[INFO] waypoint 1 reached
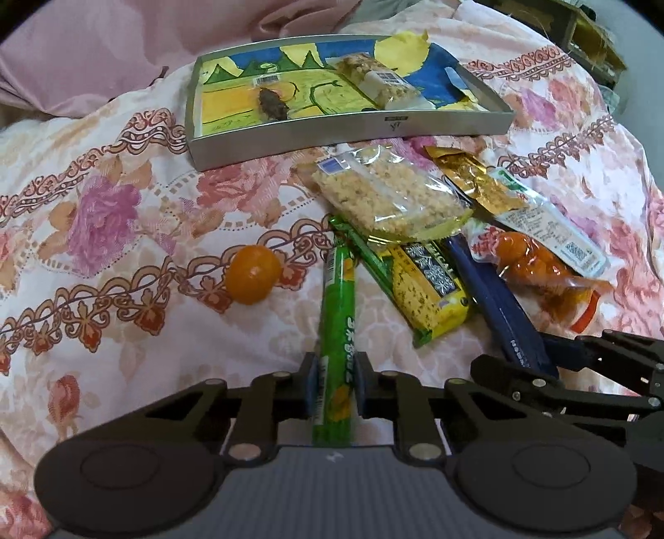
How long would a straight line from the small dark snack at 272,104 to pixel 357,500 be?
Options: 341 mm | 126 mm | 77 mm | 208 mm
341 mm
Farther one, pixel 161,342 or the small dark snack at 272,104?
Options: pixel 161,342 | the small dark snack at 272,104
the small dark snack at 272,104
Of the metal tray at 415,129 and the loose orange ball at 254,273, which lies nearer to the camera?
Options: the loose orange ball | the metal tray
the loose orange ball
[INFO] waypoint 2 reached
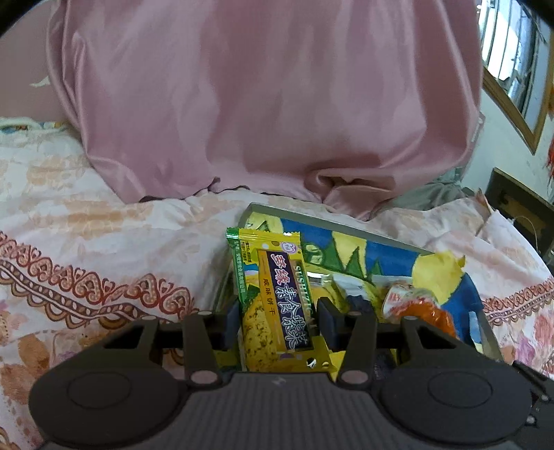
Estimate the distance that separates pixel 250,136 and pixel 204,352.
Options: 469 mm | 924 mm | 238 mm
469 mm
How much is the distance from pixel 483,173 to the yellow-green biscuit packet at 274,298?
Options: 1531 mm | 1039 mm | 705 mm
1039 mm
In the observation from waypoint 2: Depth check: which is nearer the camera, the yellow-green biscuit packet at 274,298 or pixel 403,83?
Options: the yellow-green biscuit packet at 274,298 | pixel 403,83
the yellow-green biscuit packet at 274,298
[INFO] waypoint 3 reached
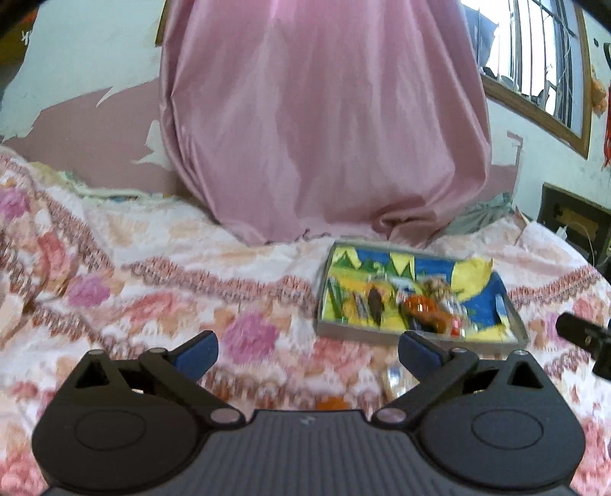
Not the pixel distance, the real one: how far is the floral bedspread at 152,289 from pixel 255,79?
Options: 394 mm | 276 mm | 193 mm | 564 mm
564 mm
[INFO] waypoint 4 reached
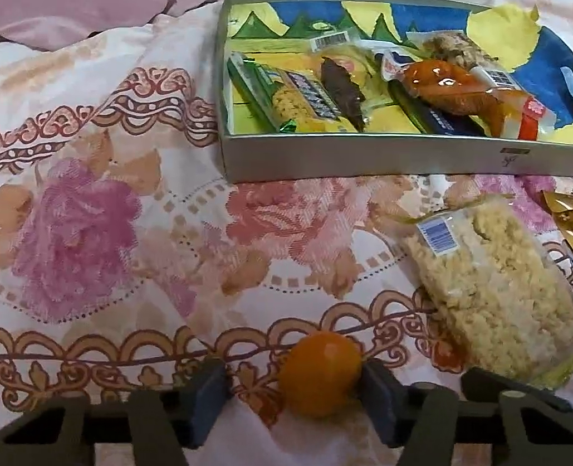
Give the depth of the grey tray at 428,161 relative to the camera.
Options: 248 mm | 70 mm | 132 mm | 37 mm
248 mm
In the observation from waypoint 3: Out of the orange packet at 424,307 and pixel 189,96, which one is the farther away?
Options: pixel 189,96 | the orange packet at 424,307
pixel 189,96
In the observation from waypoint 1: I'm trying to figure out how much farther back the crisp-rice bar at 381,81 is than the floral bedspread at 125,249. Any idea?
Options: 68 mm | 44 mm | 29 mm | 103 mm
103 mm
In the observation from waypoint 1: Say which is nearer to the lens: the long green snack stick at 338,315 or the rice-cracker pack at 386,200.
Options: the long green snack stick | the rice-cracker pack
the long green snack stick
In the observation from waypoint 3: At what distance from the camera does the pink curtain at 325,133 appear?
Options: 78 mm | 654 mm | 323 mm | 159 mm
654 mm
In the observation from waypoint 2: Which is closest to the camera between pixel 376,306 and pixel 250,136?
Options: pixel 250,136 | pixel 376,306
pixel 376,306
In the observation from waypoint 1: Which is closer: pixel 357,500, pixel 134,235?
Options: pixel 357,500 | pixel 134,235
pixel 357,500
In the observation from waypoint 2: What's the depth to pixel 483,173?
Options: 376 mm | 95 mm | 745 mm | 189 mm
745 mm
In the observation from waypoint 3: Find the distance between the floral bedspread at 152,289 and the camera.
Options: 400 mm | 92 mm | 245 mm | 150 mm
400 mm
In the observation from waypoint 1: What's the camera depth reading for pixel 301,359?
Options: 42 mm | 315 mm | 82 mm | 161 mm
161 mm
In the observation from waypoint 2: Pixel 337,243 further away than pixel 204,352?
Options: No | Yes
Yes
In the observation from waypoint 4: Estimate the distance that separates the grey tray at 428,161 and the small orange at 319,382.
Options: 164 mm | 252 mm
164 mm
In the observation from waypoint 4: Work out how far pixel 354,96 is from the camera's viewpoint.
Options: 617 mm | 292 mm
292 mm
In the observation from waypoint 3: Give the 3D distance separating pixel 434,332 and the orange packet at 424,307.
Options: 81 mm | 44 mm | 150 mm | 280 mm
44 mm
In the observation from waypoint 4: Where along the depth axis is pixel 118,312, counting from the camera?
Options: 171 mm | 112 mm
171 mm
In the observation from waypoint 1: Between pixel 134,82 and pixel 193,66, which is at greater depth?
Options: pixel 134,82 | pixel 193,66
pixel 134,82
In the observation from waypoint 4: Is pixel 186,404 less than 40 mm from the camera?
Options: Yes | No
No
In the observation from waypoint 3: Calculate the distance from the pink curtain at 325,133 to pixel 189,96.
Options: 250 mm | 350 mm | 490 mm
350 mm
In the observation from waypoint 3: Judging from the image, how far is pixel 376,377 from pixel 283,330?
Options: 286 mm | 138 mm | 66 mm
138 mm
